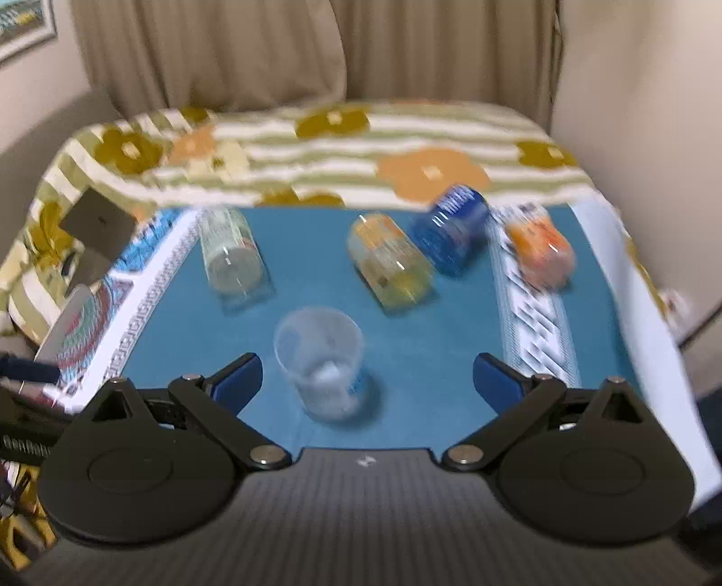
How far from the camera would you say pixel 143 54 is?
108.4cm

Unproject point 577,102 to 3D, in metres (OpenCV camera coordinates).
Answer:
(0.802, -0.660, 0.955)

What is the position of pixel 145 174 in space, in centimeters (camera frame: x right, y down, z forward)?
(-82.6, -38.5, 102.8)

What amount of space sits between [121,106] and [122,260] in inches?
60.58

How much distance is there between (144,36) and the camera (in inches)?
40.33

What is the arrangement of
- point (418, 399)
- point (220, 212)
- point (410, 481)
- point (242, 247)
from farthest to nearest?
1. point (220, 212)
2. point (242, 247)
3. point (418, 399)
4. point (410, 481)

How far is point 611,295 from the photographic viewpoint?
31.4cm

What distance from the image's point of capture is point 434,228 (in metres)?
0.328

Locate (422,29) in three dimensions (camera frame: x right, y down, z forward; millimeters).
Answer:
(238, -1018, 1095)

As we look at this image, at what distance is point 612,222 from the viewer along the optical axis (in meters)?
0.346

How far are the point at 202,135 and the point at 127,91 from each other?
68.9 cm

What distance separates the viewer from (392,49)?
1.178 metres

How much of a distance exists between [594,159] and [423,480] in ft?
4.138

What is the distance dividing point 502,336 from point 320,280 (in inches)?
7.84

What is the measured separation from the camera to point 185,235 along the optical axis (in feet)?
1.465

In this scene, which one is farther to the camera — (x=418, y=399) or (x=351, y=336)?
(x=418, y=399)

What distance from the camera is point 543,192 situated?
2.405 ft

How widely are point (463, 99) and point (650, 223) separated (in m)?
0.972

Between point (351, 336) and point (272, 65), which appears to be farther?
point (272, 65)

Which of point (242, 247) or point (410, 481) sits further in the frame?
point (242, 247)

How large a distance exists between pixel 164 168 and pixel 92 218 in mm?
455

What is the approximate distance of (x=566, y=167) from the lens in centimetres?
80.3

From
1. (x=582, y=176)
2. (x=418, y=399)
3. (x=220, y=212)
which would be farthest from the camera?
(x=582, y=176)
